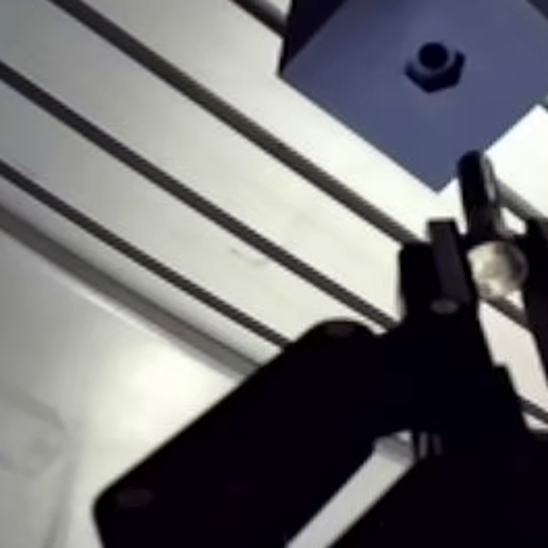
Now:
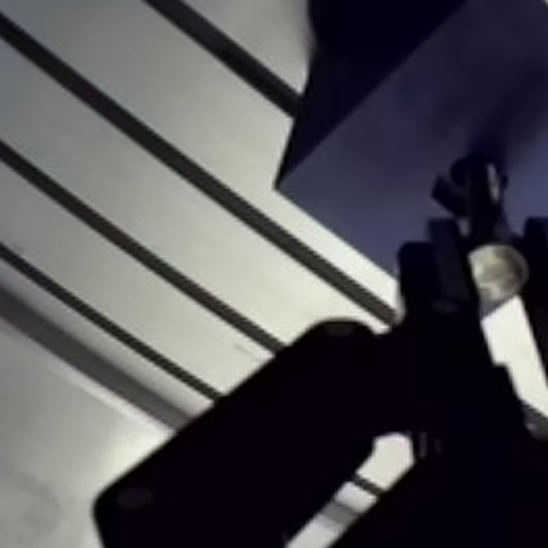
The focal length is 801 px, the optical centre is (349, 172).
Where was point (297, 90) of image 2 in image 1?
[284, 11]
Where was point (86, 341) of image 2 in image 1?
[90, 257]
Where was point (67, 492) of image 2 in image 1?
[73, 412]
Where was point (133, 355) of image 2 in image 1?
[134, 266]
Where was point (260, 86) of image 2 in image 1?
[252, 10]
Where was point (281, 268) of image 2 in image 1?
[268, 170]
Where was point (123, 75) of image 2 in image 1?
[129, 5]
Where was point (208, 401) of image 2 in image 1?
[203, 305]
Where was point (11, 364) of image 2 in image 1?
[21, 285]
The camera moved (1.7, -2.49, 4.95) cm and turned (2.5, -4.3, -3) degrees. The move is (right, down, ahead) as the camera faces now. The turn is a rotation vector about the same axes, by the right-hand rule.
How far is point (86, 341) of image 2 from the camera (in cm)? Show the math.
In image 1: (90, 257)
Lens distortion: too large to triangulate
Depth ~ 36.1 cm
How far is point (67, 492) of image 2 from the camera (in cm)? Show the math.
In image 1: (73, 412)
Lens distortion: too large to triangulate
Depth ~ 42.4 cm
